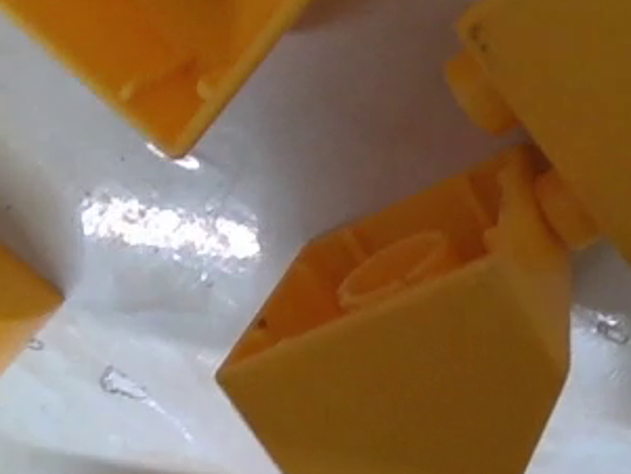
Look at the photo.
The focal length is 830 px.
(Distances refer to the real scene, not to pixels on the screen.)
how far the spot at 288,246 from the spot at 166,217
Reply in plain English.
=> Straight-line distance, the spot at 288,246 to the spot at 166,217: 0.017 metres.
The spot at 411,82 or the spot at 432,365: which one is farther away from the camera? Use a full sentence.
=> Comparing how far the spot at 411,82 and the spot at 432,365 are from the camera, the farther is the spot at 411,82.
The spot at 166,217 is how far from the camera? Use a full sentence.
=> The camera depth at the spot at 166,217 is 0.111 metres.
